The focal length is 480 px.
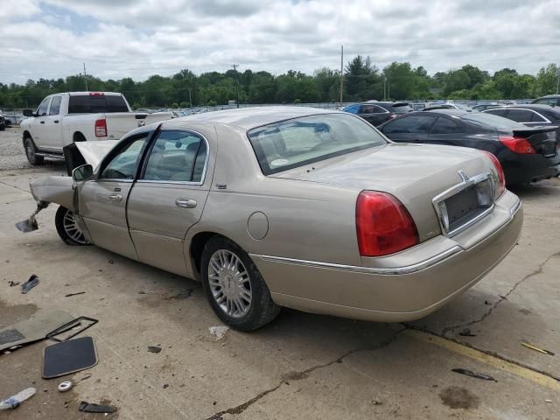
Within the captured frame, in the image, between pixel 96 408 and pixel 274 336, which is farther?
pixel 274 336

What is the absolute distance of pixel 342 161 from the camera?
3465mm

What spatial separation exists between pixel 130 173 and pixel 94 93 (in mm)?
8940

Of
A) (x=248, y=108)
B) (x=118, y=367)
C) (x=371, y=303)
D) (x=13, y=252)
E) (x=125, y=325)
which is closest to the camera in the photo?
(x=371, y=303)

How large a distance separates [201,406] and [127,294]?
1918 millimetres

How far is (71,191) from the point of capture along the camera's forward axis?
522 cm

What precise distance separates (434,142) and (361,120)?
438 cm

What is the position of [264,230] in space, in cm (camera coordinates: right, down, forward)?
(-10, 13, 303)

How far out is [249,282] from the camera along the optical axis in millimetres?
3303

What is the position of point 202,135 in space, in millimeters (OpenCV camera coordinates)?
(-612, -591, 3758)

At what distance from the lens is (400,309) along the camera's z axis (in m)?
2.65

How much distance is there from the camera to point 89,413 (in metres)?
2.73

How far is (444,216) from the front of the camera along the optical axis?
2898mm

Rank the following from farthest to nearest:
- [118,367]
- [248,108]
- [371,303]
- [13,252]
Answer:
[13,252] > [248,108] > [118,367] > [371,303]

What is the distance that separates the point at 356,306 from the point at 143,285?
2.52 meters

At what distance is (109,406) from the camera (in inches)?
109

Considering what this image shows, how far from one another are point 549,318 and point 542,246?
1954mm

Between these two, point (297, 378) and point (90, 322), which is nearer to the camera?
point (297, 378)

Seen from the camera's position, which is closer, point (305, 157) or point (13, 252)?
point (305, 157)

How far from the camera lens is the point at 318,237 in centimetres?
278

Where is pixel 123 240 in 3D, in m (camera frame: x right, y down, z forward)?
(-1.48, 0.29, 4.51)

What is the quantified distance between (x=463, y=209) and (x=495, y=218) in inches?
14.1

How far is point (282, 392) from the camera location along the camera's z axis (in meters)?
2.83
